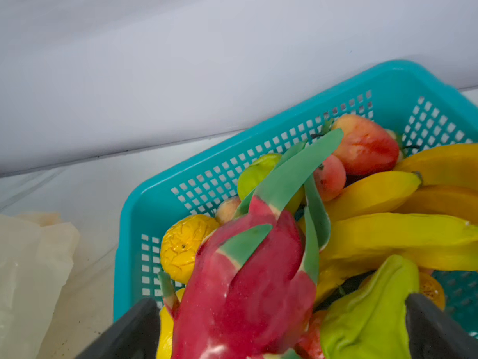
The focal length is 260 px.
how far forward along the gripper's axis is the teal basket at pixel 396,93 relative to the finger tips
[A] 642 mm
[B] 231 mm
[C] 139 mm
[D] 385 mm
B
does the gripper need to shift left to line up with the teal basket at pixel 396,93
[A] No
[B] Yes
A
